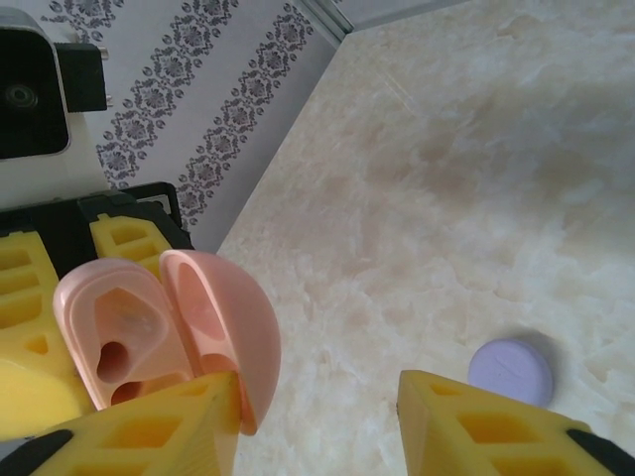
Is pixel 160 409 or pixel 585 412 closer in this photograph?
pixel 160 409

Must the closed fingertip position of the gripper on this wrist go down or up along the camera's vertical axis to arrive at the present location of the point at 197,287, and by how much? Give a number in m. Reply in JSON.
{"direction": "up", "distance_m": 0.025}

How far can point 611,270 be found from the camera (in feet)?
0.782

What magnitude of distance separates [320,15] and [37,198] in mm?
701

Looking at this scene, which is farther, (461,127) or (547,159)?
(461,127)

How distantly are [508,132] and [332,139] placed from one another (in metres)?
0.269

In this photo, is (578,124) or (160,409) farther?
(578,124)

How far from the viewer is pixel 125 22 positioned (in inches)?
23.06

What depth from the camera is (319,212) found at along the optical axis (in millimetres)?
504

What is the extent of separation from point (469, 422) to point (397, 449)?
0.824ft

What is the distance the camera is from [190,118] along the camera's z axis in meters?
0.671

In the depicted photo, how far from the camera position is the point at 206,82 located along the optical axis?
2.189 feet

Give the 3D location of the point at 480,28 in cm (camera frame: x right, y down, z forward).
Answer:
(18.1, -23.8, 42.9)

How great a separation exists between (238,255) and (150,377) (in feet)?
1.770

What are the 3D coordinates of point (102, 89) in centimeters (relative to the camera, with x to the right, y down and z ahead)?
(-8.0, -5.7, 14.5)

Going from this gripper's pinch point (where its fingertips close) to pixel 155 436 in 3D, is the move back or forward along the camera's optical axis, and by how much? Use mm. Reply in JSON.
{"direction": "back", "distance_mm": 21}

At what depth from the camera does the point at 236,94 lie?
2.285 feet

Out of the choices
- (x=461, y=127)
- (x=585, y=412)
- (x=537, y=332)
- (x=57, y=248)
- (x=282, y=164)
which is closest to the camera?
(x=57, y=248)

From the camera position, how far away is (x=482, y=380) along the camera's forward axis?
9.73 inches

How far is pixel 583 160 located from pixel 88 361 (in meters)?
0.325

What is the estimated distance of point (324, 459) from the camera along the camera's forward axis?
33.0 cm

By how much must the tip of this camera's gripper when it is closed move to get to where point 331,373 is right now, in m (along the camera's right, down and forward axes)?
(0.013, 0.089, 0.275)

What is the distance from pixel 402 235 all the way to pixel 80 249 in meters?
0.292

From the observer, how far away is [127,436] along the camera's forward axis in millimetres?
70

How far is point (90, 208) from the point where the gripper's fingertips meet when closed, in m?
0.106

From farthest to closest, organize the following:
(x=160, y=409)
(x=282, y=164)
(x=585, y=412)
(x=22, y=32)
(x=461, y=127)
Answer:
1. (x=282, y=164)
2. (x=461, y=127)
3. (x=585, y=412)
4. (x=22, y=32)
5. (x=160, y=409)

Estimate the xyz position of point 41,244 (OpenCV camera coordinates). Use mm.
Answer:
(-86, 1, 120)
